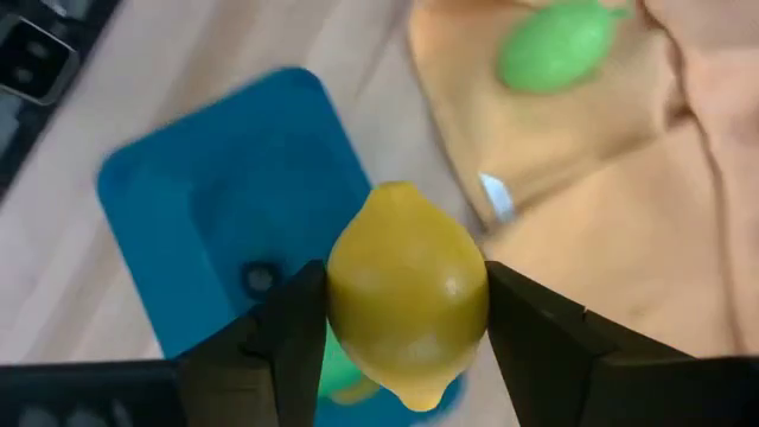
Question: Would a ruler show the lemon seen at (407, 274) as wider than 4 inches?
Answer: No

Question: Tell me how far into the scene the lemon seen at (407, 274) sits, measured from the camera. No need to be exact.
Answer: Close to 3 inches.

